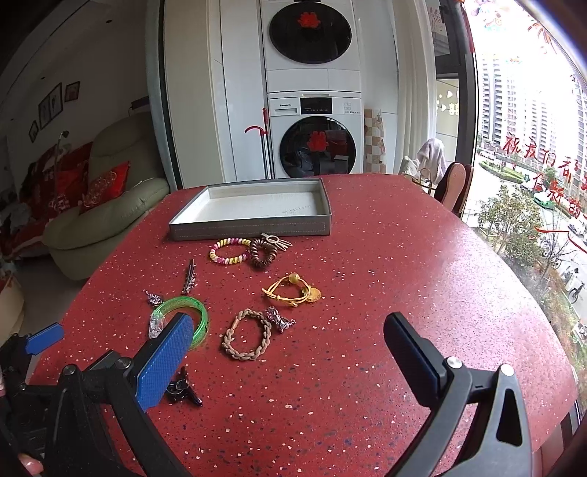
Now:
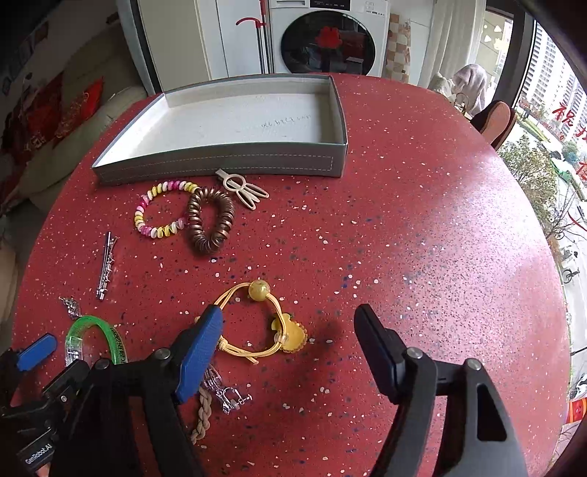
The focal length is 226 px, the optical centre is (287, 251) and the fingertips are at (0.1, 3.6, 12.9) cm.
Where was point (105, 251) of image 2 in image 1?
[190, 270]
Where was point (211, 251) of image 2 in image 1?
[265, 267]
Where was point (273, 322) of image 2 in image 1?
[303, 290]
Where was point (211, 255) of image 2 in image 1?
[264, 270]
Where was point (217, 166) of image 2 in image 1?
[258, 231]
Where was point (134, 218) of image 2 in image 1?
[208, 255]
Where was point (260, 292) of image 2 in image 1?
[295, 278]
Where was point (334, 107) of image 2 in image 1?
[324, 199]
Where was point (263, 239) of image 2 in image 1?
[292, 262]
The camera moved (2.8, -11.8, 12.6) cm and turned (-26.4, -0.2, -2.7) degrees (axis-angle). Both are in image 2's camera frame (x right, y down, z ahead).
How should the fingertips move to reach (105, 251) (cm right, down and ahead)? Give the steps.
Match in image 1: (190, 270)
Lens distortion: noticeable, but triangulation still works here
With the camera's turn undone = (190, 270) rotated by (26.4, 0.2, 2.7) degrees = (185, 156)
Parallax in y = 156 - 251 = -95 px
Pixels from centre = 156 - 251 = -95 px
Depth = (focal length * move down - pixels from centre * move ahead) / parallax = (226 * (-11.8) - (-95) * 12.6) / (-95) = (-2666.8 - (-1197)) / (-95) = -1469.8 / (-95) = 15.5 cm
Right of the camera ~ -16.4 cm
Down from the camera ~ 0.0 cm
From the fingertips = (right, down, depth) - fingertips = (-16.4, 0.0, 15.5) - (0.1, 3.6, 12.9) = (-16.5, -3.6, 2.6) cm
Between the fingers? no
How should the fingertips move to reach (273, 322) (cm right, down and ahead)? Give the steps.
Match in image 1: (303, 290)
Lens distortion: small
With the camera's turn undone = (303, 290) rotated by (26.4, 0.2, 2.7) degrees = (305, 184)
Parallax in y = 184 - 322 = -138 px
Pixels from centre = 184 - 251 = -67 px
Depth = (focal length * move down - pixels from centre * move ahead) / parallax = (226 * (-11.8) - (-67) * 12.6) / (-138) = (-2666.8 - (-844.2)) / (-138) = -1822.6 / (-138) = 13.2 cm
Right of the camera = (x - centre x) * depth / focal length = (273 - 287) * 13.2 / 226 = -0.8 cm
Down from the camera = (y - centre y) * depth / focal length = (322 - 251) * 13.2 / 226 = 4.1 cm
From the fingertips = (right, down, depth) - fingertips = (-0.8, 4.1, 13.2) - (0.1, 3.6, 12.9) = (-0.9, 0.5, 0.3) cm
Between the fingers? yes
